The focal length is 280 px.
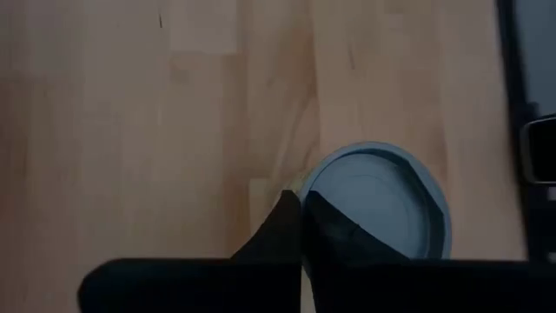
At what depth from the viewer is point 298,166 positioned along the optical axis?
0.175 metres

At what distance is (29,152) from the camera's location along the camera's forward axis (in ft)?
0.490

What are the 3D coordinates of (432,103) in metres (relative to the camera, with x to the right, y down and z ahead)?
(0.107, -0.039, 0.197)

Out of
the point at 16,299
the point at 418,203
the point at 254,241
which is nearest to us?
the point at 254,241

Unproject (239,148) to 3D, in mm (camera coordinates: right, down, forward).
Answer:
(-24, -6, 169)

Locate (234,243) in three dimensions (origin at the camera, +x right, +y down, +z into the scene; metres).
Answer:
(-0.026, 0.049, 0.162)

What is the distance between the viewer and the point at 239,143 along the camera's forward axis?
0.170 m

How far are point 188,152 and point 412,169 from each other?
11.8 centimetres

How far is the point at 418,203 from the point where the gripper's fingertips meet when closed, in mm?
51

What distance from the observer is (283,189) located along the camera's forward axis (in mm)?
171

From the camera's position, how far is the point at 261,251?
0.062m

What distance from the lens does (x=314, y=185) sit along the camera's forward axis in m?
0.112

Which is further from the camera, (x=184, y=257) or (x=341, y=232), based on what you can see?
(x=184, y=257)

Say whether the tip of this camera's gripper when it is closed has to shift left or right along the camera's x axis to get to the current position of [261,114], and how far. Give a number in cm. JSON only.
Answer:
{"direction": "left", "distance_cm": 2.1}

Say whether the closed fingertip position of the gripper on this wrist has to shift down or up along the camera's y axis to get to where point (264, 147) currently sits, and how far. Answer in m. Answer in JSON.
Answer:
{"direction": "up", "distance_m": 0.026}

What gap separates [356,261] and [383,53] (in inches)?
6.90

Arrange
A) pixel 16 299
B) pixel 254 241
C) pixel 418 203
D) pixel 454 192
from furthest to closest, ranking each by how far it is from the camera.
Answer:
pixel 454 192
pixel 16 299
pixel 418 203
pixel 254 241

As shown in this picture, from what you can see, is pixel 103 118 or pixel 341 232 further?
pixel 103 118

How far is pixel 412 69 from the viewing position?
19.7cm

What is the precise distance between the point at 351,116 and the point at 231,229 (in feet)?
0.343

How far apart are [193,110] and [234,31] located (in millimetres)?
58

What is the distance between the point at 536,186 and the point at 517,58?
0.326 ft

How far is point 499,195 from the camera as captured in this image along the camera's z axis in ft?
0.650

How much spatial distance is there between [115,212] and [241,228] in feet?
0.228

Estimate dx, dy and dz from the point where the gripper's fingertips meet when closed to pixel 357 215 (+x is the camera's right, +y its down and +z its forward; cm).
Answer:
(2.2, 0.4, 0.5)

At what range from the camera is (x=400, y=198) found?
0.119m

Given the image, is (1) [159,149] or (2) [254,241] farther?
(1) [159,149]
